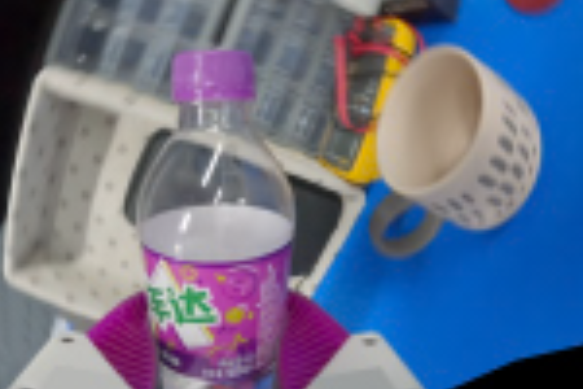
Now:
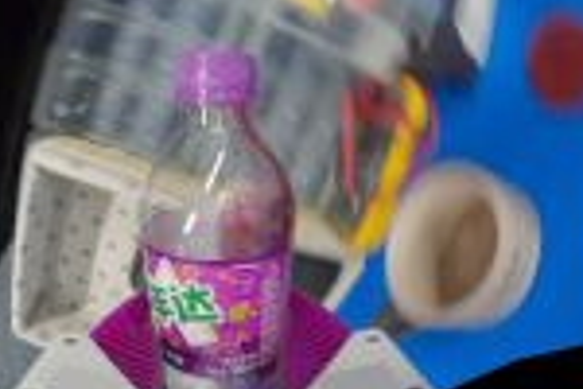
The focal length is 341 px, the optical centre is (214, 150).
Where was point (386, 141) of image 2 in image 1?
[378, 76]
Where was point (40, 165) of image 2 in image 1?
[46, 85]
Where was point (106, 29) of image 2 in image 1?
out of view
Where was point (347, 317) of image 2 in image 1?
[350, 262]
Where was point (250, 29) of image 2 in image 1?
out of view
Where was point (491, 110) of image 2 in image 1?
[475, 35]
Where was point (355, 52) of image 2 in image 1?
out of view
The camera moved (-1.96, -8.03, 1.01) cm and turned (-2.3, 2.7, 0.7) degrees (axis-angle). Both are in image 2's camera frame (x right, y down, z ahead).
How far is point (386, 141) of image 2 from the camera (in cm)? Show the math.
In image 1: (378, 76)
Lens distortion: too large to triangulate
Depth by eye ≈ 30.0 cm
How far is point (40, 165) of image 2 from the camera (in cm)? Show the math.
In image 1: (46, 85)
Lens distortion: too large to triangulate
Depth by eye ≈ 26.4 cm
